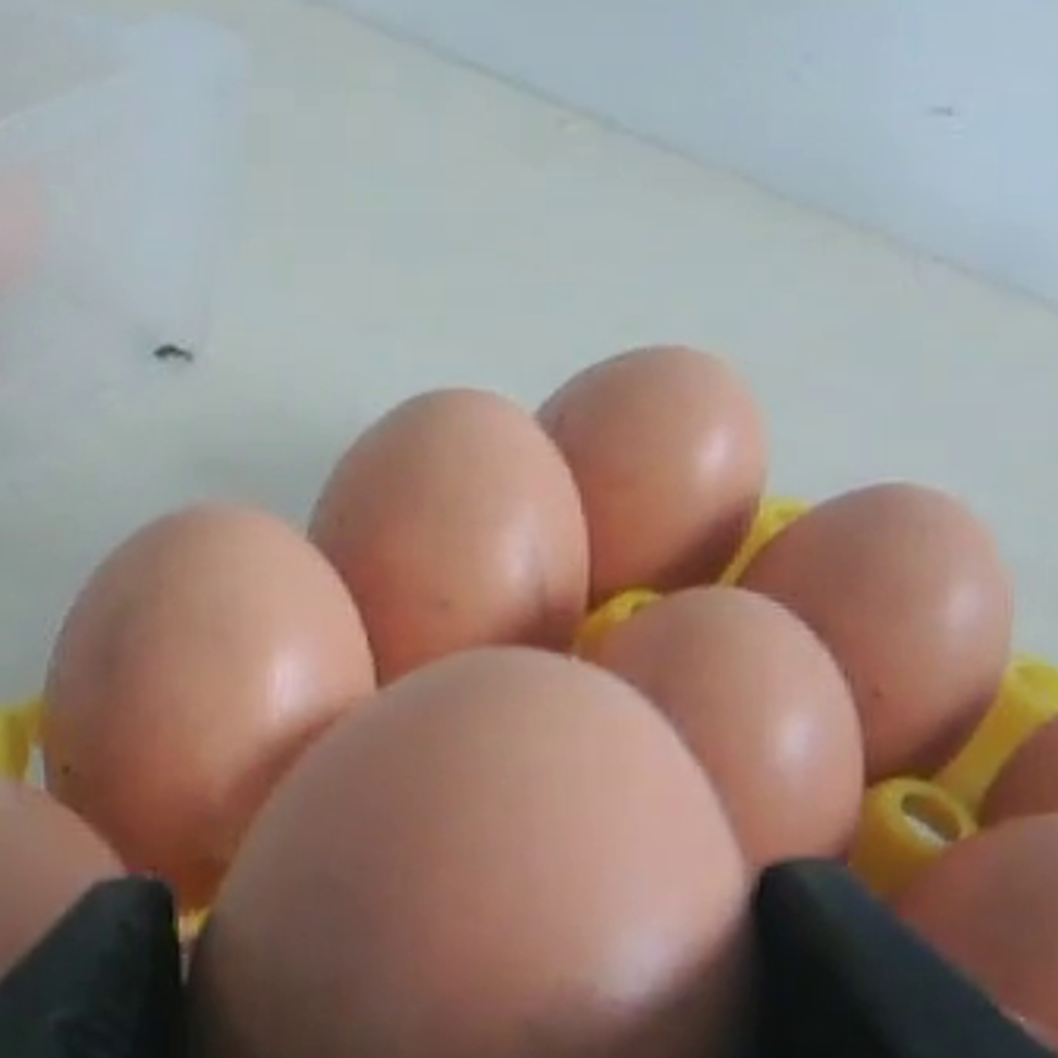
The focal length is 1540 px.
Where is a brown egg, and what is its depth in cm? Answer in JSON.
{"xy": [475, 996], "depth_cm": 9.4}
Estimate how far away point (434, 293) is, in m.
0.39
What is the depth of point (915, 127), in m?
0.45
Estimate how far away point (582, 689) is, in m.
0.11
